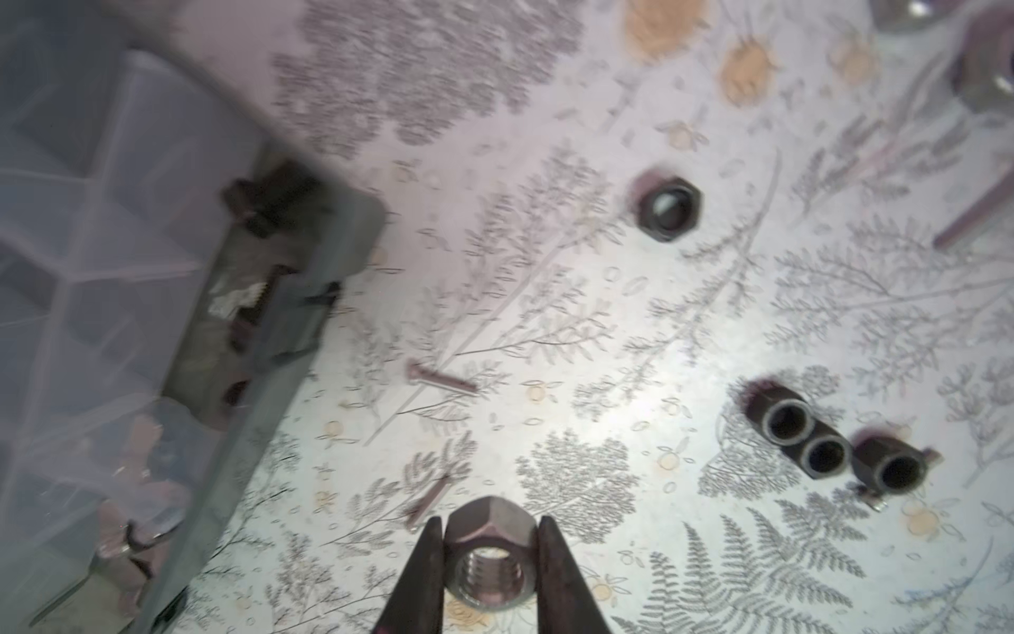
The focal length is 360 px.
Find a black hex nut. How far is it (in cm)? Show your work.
Position in the image: (670, 205)
Edges: (657, 187), (684, 233)
Apparent size = √((684 - 657)² + (233 - 187)²) = 53 px
True size ≈ 2.1 cm
Distance from the camera = focal length · true size / apparent size = 360 · 2.1 / 53 = 14.3 cm
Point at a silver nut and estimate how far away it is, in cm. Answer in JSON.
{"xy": [491, 544], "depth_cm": 8.1}
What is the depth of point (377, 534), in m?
0.193
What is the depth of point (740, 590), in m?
0.181
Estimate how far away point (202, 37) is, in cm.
14.3
